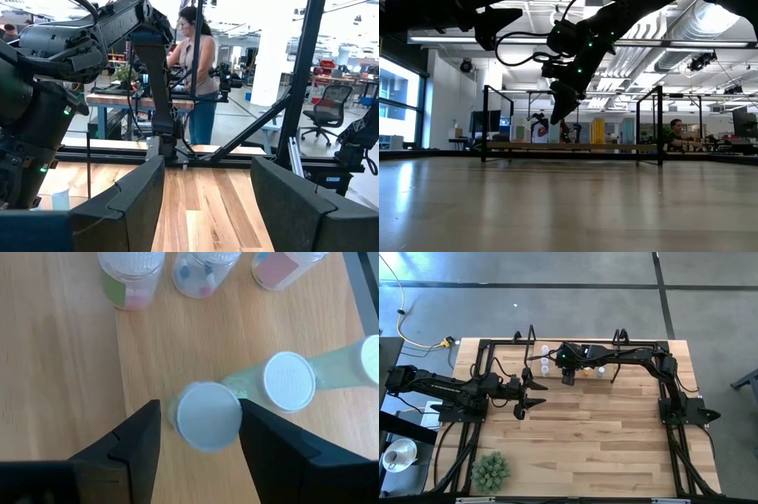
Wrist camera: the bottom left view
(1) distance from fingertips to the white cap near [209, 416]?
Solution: 0.5 inches.
